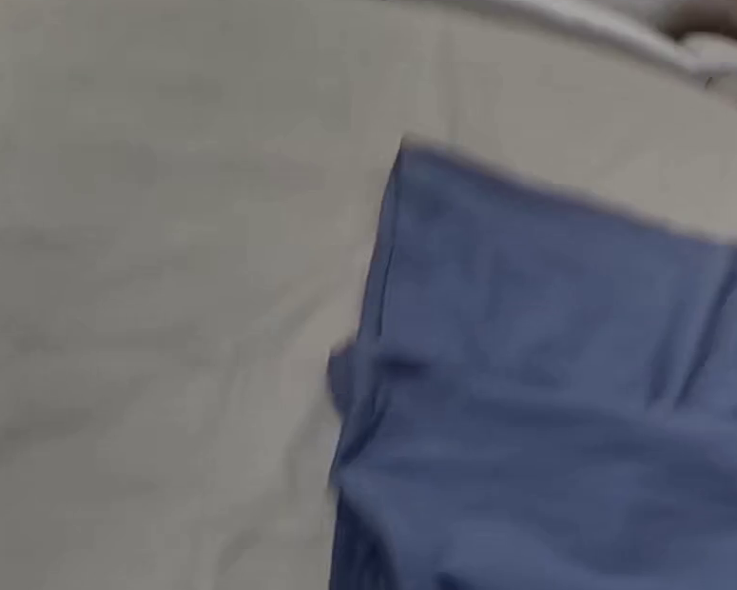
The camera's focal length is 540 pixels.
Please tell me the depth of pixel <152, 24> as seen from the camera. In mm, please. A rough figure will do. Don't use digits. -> Five hundred ninety-six millimetres.
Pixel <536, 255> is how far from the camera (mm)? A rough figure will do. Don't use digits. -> Three hundred thirty-three millimetres.
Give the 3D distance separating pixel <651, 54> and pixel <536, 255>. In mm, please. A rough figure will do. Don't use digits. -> One thousand seven hundred one millimetres.
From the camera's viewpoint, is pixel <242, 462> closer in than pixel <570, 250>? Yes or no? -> Yes.
